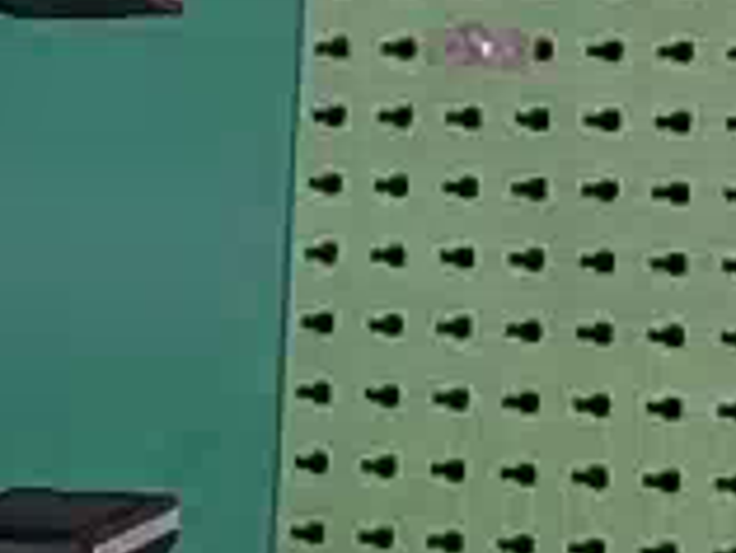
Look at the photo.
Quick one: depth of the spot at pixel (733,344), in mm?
708 mm
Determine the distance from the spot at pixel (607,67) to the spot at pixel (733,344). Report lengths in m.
0.225 m
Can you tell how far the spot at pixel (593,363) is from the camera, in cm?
72.0 cm
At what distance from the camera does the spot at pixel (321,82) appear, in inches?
31.4 in
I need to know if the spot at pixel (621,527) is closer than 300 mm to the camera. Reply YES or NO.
NO
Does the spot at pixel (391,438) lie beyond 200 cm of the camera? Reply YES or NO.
NO
